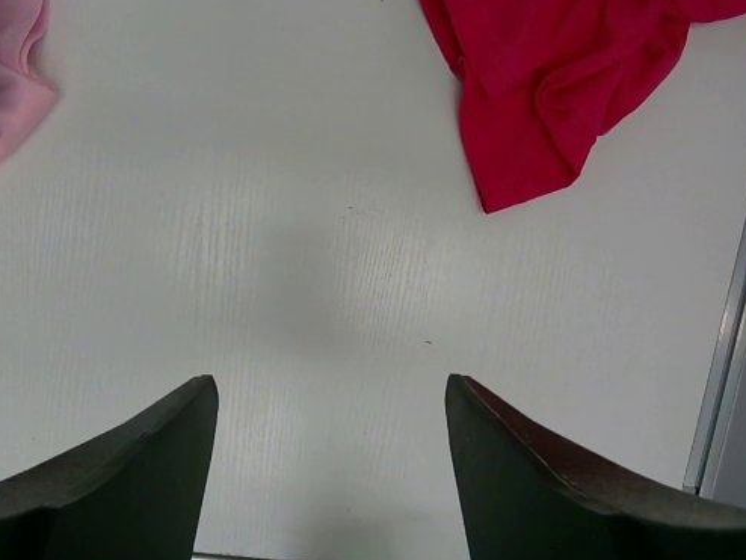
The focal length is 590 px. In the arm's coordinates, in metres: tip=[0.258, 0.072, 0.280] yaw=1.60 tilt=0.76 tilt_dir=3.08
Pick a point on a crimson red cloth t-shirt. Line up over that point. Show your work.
Crimson red cloth t-shirt: at (559, 38)
Spot straight below the gripper: (304, 295)
Gap right in the image ≈ 0.164 m
Gap up in the image ≈ 0.165 m
Image right, in the arm's axes = (cos(yaw), sin(yaw)) = (cos(1.60), sin(1.60)) = (-0.029, 1.000)
Image up, in the arm's axes = (-sin(yaw), cos(yaw)) = (-1.000, -0.029)
Move = gap right × image right + gap up × image up = 0.164 × (-0.029, 1.000) + 0.165 × (-1.000, -0.029) = (-0.170, 0.159) m
Goal = tip + move = (0.258, 0.072) + (-0.170, 0.159) = (0.088, 0.231) m
Length of the move = √((-0.170)² + 0.159²) = 0.233 m
Lined up before the move (within 0.02 m)? 0.233 ≥ 0.02, so no
